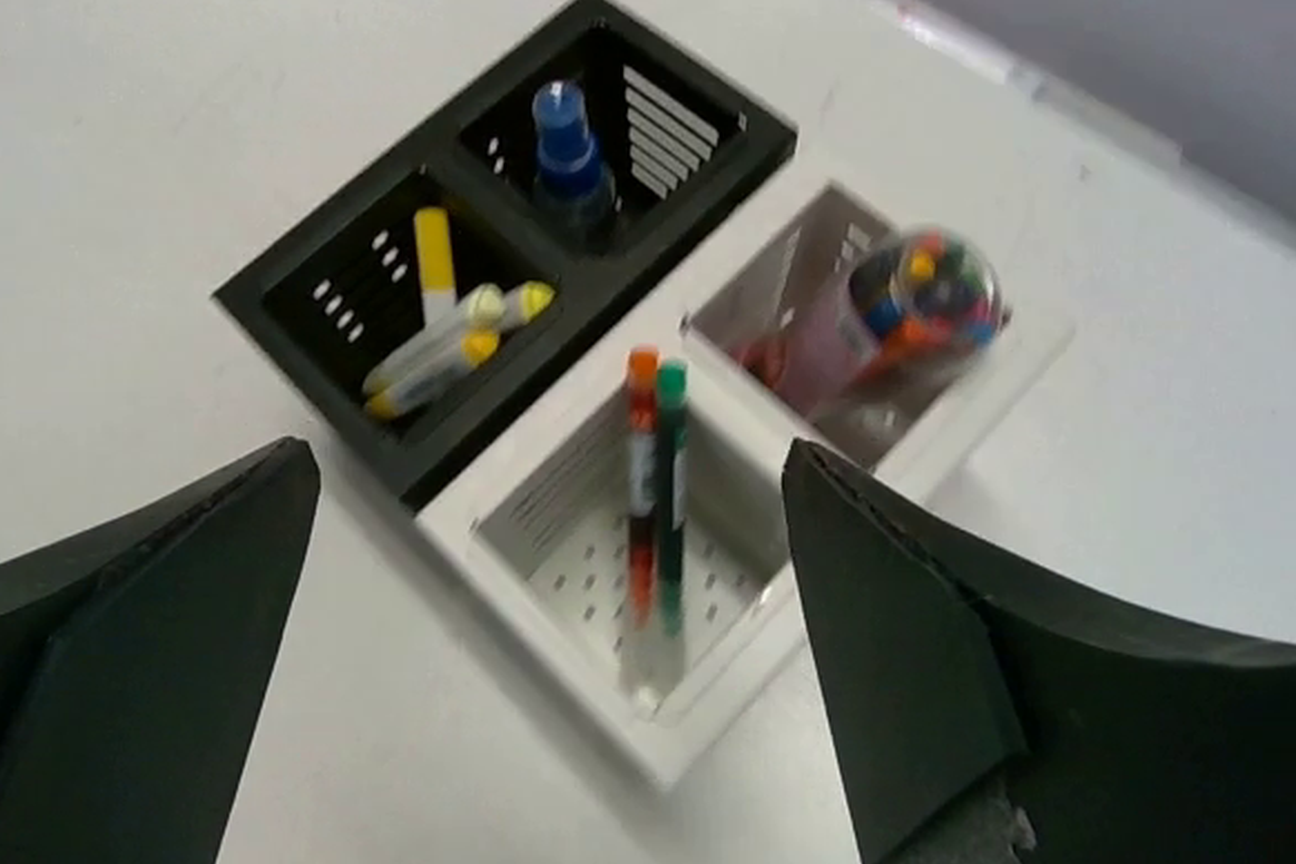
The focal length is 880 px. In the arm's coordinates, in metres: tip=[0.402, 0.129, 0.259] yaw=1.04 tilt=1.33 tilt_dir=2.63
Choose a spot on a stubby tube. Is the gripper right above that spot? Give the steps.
Stubby tube: pixel (887, 310)
Spot straight below the gripper: (616, 639)
Gap right in the image ≈ 0.088 m
Gap up in the image ≈ 0.076 m
Image right, in the arm's axes = (cos(yaw), sin(yaw)) = (cos(1.04), sin(1.04)) = (0.506, 0.862)
Image up, in the arm's axes = (-sin(yaw), cos(yaw)) = (-0.862, 0.506)
Move = gap right × image right + gap up × image up = 0.088 × (0.506, 0.862) + 0.076 × (-0.862, 0.506) = (-0.021, 0.114) m
New position = tip + move = (0.402, 0.129) + (-0.021, 0.114) = (0.381, 0.243) m
Length of the move = √((-0.021)² + 0.114²) = 0.116 m
Lined up (within 0.02 m)? 0.116 ≥ 0.02, so no
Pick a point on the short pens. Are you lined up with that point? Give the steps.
Short pens: pixel (442, 319)
Spot straight below the gripper: (616, 639)
Gap right in the image ≈ -0.057 m
Gap up in the image ≈ 0.100 m
Image right, in the arm's axes = (cos(yaw), sin(yaw)) = (cos(1.04), sin(1.04)) = (0.506, 0.862)
Image up, in the arm's axes = (-sin(yaw), cos(yaw)) = (-0.862, 0.506)
Move = gap right × image right + gap up × image up = -0.057 × (0.506, 0.862) + 0.100 × (-0.862, 0.506) = (-0.115, 0.001) m
New position = tip + move = (0.402, 0.129) + (-0.115, 0.001) = (0.287, 0.130) m
Length of the move = √((-0.115)² + 0.001²) = 0.115 m
Lined up (within 0.02 m)? 0.115 ≥ 0.02, so no
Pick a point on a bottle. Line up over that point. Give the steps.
Bottle: pixel (560, 152)
Spot straight below the gripper: (616, 639)
Gap right in the image ≈ -0.012 m
Gap up in the image ≈ 0.146 m
Image right, in the arm's axes = (cos(yaw), sin(yaw)) = (cos(1.04), sin(1.04)) = (0.506, 0.862)
Image up, in the arm's axes = (-sin(yaw), cos(yaw)) = (-0.862, 0.506)
Move = gap right × image right + gap up × image up = -0.012 × (0.506, 0.862) + 0.146 × (-0.862, 0.506) = (-0.132, 0.064) m
New position = tip + move = (0.402, 0.129) + (-0.132, 0.064) = (0.270, 0.193) m
Length of the move = √((-0.132)² + 0.064²) = 0.147 m
Lined up before the move (within 0.02 m)? 0.147 ≥ 0.02, so no
